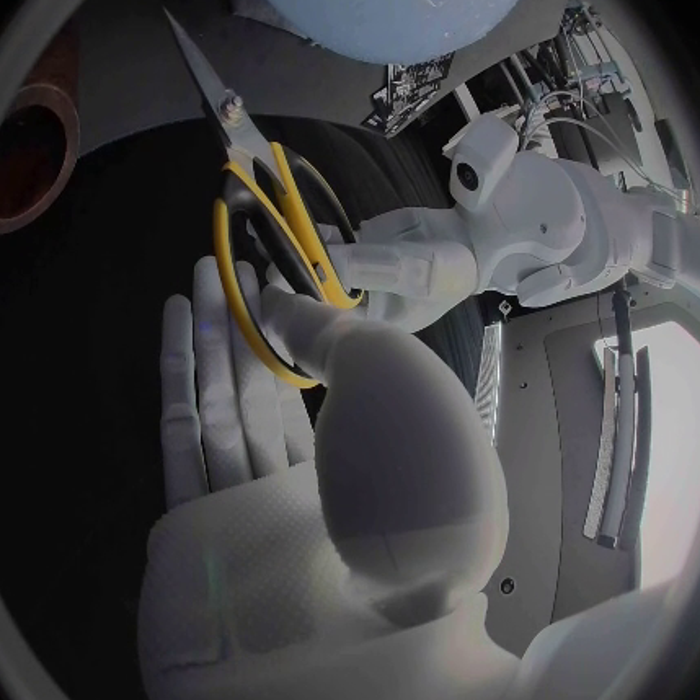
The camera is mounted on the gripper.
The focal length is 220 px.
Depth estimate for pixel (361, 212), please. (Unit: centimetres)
98.6 cm
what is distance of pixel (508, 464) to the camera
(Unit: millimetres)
1289 mm
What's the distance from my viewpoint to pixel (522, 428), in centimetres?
142.9 cm
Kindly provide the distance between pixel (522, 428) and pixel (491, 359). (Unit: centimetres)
97.0 cm
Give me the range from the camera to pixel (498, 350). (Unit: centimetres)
233.6 cm
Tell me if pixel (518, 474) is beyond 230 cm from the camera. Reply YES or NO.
NO
